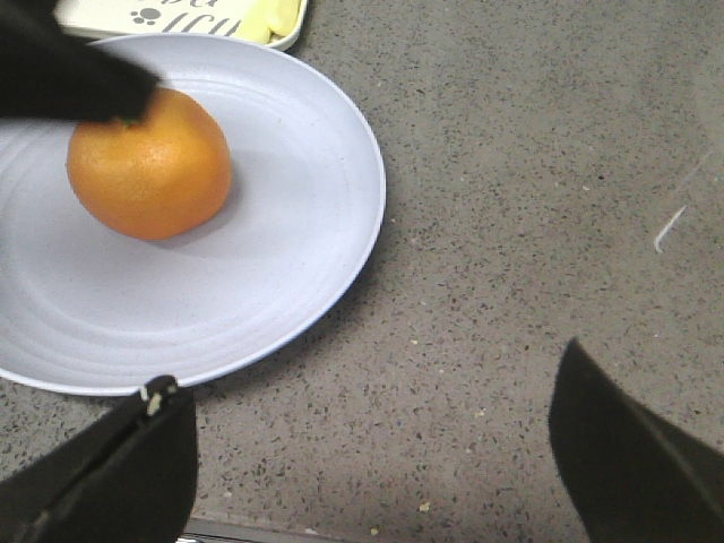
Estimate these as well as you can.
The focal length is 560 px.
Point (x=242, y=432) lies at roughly 9.4 in from the camera.
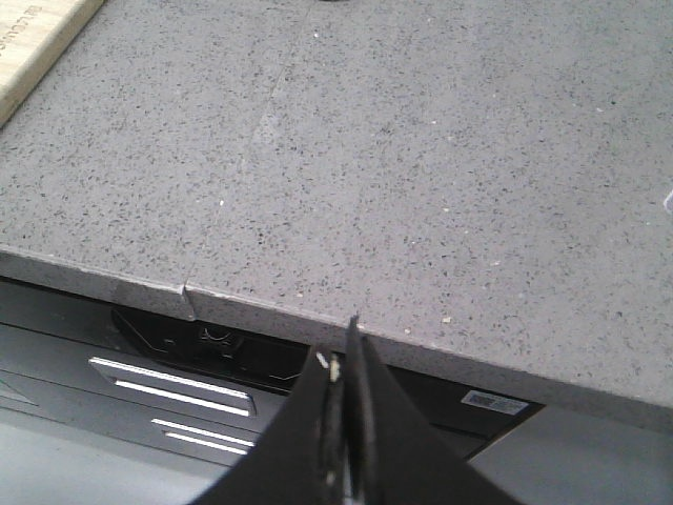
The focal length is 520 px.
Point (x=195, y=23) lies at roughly 15.8 in from the camera.
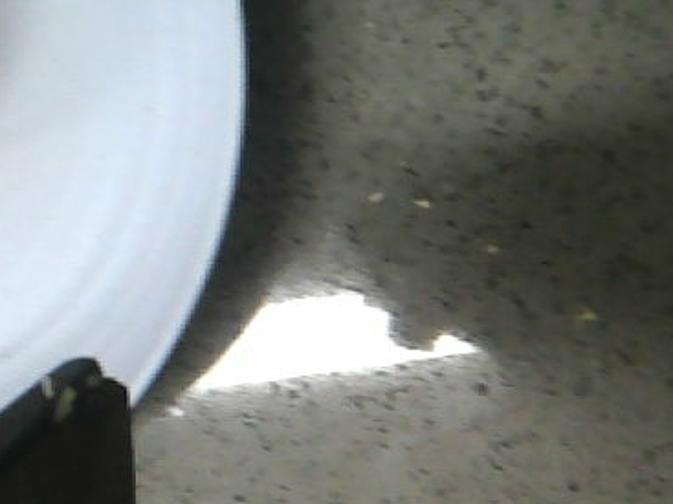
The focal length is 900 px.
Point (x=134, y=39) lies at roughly 8.5 in from the camera.
